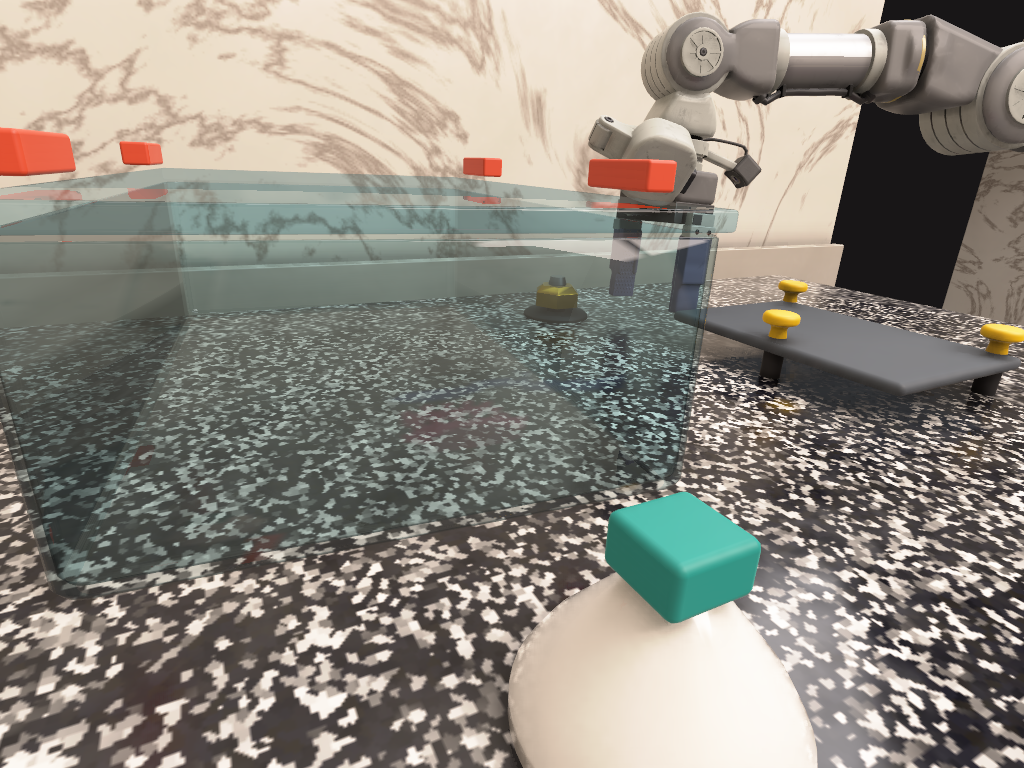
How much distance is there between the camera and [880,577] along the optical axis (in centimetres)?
24.6

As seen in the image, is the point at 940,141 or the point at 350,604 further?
the point at 940,141

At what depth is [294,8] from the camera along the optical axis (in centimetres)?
65.9

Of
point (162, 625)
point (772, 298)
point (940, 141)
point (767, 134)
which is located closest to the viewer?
point (162, 625)

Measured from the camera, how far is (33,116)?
0.59 meters

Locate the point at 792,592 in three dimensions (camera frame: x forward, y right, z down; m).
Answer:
(0.235, 0.113, 0.084)

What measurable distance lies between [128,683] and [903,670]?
0.26 m

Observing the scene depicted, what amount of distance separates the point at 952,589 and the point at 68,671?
1.074 feet

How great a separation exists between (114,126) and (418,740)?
70.8 centimetres

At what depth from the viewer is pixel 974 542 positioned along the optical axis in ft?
0.90

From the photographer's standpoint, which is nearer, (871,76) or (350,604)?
(350,604)

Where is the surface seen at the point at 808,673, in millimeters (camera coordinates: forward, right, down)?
(197, 100, 98)

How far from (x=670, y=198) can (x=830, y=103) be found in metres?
0.78

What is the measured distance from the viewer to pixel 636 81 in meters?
0.89

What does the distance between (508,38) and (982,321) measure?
2.292 feet

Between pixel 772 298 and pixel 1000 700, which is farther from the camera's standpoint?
pixel 772 298

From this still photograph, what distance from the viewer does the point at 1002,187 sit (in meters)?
2.39

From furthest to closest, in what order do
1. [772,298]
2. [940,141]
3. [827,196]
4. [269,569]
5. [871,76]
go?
[827,196] → [772,298] → [940,141] → [871,76] → [269,569]

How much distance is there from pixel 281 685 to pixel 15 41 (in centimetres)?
70.2

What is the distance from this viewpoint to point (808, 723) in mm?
167

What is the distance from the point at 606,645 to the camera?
0.16 meters

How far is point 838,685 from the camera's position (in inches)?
7.59

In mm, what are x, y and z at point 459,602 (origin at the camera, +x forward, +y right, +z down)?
(222, -20, 83)
